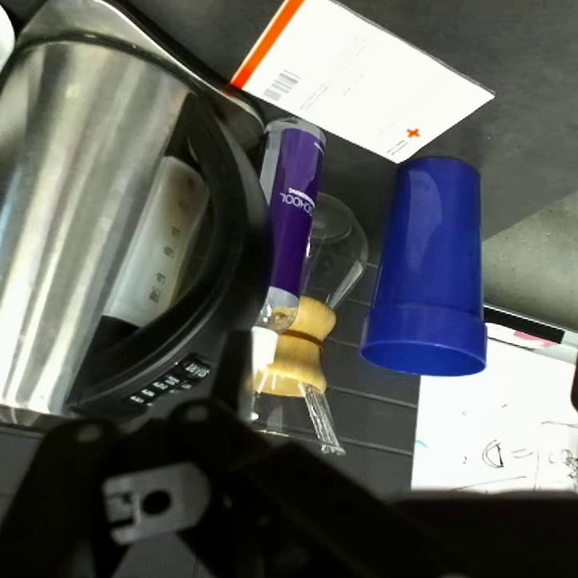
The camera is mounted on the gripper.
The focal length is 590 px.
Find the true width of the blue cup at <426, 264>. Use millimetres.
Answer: approximately 70 mm
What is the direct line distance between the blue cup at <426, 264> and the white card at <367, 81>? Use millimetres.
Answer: approximately 127 mm
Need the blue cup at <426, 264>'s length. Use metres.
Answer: approximately 0.164 m
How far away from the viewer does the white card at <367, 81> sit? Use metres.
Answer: approximately 0.376 m
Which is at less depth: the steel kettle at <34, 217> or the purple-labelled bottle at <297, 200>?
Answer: the steel kettle
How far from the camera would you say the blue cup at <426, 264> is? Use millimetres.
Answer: approximately 404 mm
